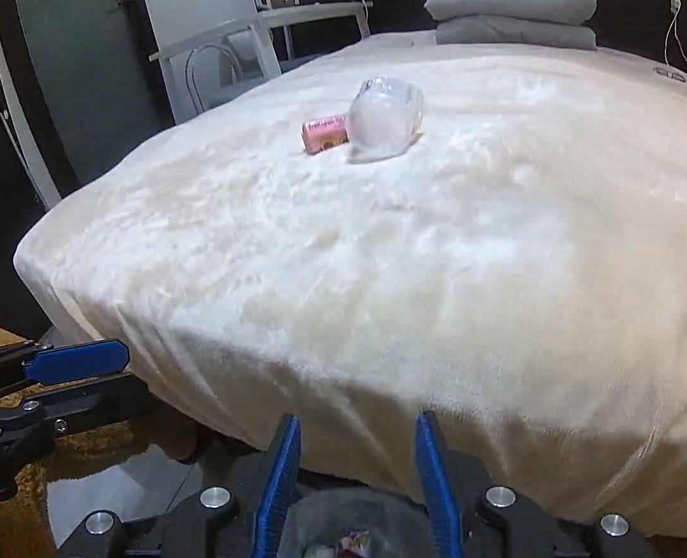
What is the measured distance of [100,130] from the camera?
4.192 ft

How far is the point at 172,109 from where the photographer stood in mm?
1446

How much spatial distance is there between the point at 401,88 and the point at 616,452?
331 mm

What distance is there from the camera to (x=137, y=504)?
1.985 feet

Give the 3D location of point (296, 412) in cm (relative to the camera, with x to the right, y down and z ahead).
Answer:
(-3.2, 8.9, 25.1)

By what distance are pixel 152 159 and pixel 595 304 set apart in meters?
0.621

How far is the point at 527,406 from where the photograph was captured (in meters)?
0.174

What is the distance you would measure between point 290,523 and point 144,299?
13.32 inches

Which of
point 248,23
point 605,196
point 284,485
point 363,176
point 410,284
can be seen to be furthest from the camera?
point 248,23

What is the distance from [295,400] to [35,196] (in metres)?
1.243

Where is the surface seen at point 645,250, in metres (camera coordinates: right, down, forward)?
(0.206, -0.027, 0.209)

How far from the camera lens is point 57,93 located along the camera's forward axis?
3.469 ft

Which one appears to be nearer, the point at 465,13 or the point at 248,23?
the point at 248,23

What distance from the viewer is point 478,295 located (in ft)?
0.704

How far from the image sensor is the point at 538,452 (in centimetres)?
17.6

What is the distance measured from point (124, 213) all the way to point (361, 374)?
1.196 feet

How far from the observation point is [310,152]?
0.416m

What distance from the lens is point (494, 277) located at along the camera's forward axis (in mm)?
222

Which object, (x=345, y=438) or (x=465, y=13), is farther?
(x=465, y=13)

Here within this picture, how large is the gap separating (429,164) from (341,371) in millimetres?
197

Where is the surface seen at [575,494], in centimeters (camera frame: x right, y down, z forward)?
(14.3, 12.8, 18.1)

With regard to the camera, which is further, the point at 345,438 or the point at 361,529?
the point at 361,529

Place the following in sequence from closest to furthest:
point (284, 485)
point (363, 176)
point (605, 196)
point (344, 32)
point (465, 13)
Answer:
point (284, 485), point (605, 196), point (363, 176), point (465, 13), point (344, 32)
